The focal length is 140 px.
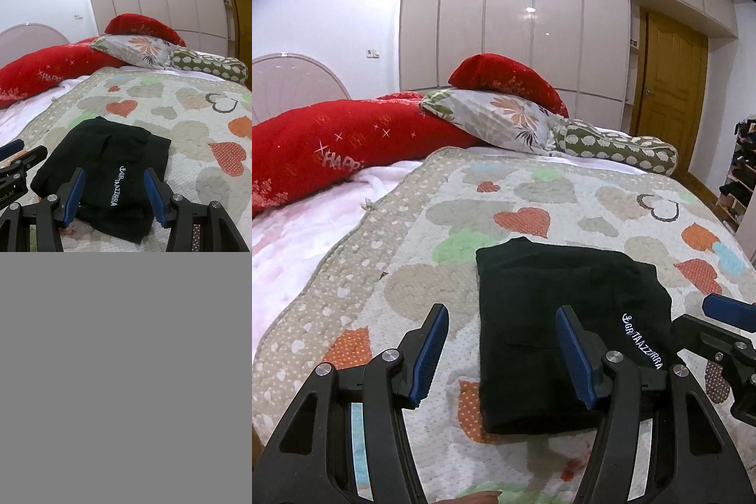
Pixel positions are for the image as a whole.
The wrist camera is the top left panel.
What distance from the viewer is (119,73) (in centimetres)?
60.1

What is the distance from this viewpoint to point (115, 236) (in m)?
0.134

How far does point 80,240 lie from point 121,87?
468 mm

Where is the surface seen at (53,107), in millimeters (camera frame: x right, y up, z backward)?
(-256, 71, -434)

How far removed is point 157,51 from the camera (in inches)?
26.16

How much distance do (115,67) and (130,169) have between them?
66.2 centimetres

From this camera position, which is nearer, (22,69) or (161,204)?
(161,204)

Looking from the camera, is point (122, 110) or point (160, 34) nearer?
point (122, 110)

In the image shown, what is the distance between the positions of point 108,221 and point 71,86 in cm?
63.1

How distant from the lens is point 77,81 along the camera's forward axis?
0.620m

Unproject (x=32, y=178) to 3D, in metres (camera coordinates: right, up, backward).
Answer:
(-0.196, -0.107, -0.221)

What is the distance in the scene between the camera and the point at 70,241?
13.0cm

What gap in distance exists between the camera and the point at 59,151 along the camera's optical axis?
0.210 metres

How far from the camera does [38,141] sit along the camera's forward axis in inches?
12.59

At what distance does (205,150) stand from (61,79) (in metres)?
0.721

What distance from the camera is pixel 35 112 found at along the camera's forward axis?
465 mm

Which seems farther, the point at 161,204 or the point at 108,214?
the point at 108,214
